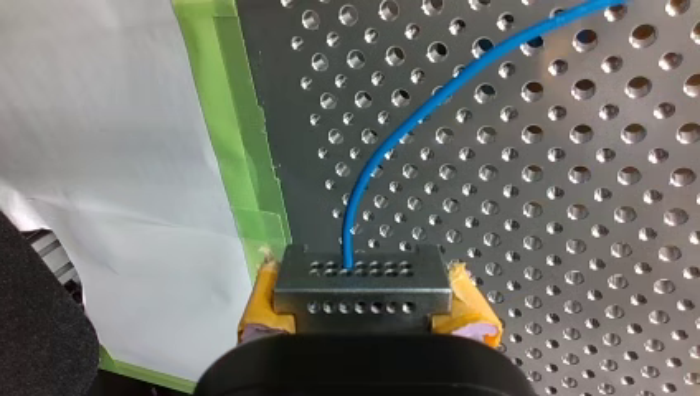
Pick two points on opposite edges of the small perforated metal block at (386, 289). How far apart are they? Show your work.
Physical size ~ 3.9 cm
Edge pixels: (274, 289), (449, 289)
Size in the image = 449 - 274 = 175 px
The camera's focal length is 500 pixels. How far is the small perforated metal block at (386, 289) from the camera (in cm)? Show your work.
Depth = focal length * physical size / size in the image = 500 * 3.9 / 175 = 11.1 cm
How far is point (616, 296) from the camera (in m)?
0.254
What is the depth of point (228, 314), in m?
0.406
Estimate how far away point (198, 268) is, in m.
0.392
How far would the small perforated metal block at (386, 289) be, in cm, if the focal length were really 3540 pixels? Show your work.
Depth = focal length * physical size / size in the image = 3540 * 3.9 / 175 = 78.9 cm
